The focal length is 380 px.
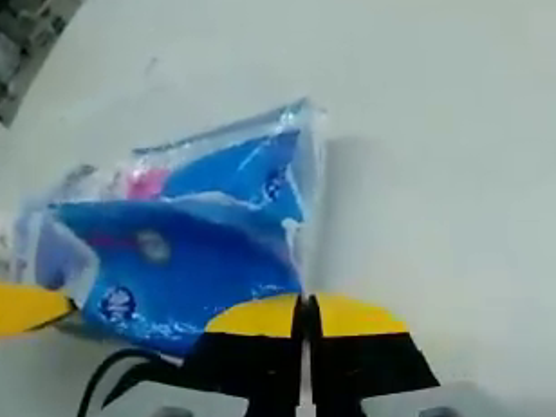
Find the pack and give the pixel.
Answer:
[186, 233]

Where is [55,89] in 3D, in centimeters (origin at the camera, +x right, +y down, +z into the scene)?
(-40.5, -19.1, 57.9)

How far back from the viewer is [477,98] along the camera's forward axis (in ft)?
0.43

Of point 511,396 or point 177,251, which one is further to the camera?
point 177,251

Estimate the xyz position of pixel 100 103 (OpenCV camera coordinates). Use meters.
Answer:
(-0.199, -0.107, 0.381)

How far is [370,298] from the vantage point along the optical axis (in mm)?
133

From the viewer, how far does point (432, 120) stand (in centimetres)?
14.2

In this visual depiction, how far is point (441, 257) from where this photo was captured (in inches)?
4.82

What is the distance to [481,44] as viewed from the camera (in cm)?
13.8

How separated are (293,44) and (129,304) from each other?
0.570ft

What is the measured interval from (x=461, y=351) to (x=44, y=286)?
0.29 meters

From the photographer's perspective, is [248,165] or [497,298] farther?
[248,165]

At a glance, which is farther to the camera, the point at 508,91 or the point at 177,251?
the point at 177,251

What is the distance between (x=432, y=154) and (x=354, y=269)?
0.05 meters

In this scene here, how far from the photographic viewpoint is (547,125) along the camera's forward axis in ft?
0.36

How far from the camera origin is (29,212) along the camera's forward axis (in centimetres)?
33.3

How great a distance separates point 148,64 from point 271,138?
255 mm

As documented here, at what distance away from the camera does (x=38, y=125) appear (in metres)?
0.54
